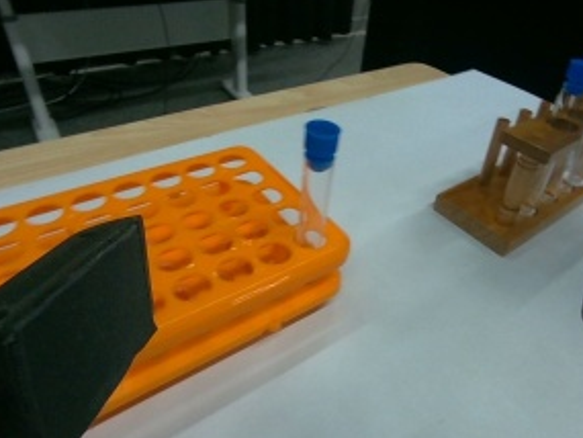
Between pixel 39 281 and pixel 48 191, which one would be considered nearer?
pixel 39 281

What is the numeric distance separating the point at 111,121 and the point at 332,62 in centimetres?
116.6

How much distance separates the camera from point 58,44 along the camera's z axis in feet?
4.951

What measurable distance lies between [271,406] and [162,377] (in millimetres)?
53

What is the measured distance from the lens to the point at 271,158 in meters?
0.394

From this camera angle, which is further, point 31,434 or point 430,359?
point 430,359

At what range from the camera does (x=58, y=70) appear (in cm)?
193.1

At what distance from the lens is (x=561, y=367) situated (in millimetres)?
238

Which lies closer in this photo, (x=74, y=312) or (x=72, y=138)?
(x=74, y=312)

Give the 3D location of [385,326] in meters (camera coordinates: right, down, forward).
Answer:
(0.056, 0.063, 0.257)

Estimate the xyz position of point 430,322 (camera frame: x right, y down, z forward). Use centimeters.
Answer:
(8.3, 6.2, 26.0)

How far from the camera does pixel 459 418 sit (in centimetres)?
21.4

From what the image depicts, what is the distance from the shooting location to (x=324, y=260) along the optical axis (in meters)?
0.236

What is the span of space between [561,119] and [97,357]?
0.321m

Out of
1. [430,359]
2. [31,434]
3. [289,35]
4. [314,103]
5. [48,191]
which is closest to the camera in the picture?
[31,434]

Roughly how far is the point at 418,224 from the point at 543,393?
143 mm

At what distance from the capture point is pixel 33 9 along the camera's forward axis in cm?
158.0

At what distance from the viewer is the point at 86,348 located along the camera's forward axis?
0.231 ft

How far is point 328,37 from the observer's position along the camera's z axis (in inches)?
101.87

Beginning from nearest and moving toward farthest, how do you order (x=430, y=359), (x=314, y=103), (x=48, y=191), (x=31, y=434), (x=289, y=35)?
1. (x=31, y=434)
2. (x=430, y=359)
3. (x=48, y=191)
4. (x=314, y=103)
5. (x=289, y=35)

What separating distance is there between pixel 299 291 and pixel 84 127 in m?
1.661

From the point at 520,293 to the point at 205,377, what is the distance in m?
0.203

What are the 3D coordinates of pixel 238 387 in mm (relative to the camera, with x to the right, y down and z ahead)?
(-26, 85, 226)
